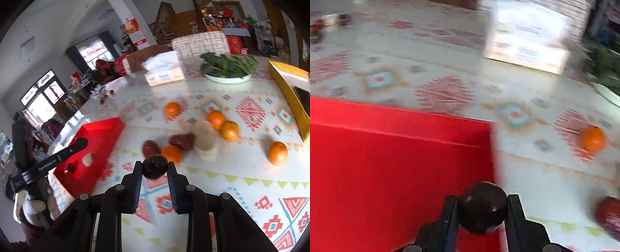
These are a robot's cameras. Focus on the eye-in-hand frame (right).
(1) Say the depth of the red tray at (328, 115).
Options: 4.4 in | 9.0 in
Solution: 9.0 in
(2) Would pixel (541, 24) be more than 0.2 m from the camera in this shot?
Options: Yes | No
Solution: Yes
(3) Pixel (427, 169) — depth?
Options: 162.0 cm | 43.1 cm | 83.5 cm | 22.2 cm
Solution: 22.2 cm
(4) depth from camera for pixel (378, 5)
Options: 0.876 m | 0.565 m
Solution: 0.565 m
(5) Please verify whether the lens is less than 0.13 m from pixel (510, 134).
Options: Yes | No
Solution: No
